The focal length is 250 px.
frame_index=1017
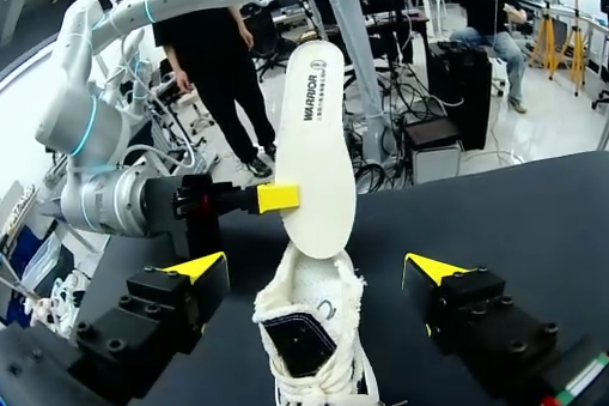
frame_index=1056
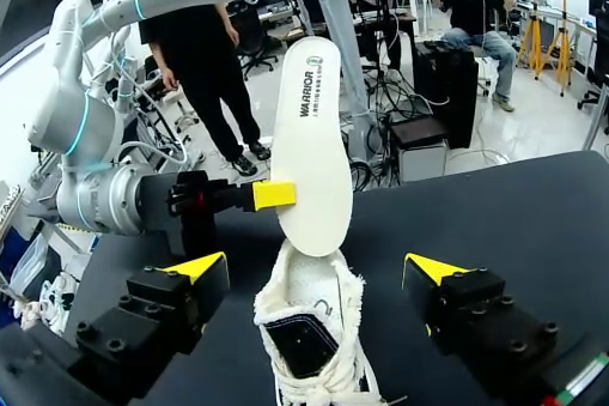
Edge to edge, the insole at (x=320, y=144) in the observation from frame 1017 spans 7 cm.
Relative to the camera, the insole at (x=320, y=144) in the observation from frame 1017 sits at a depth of 25 cm.
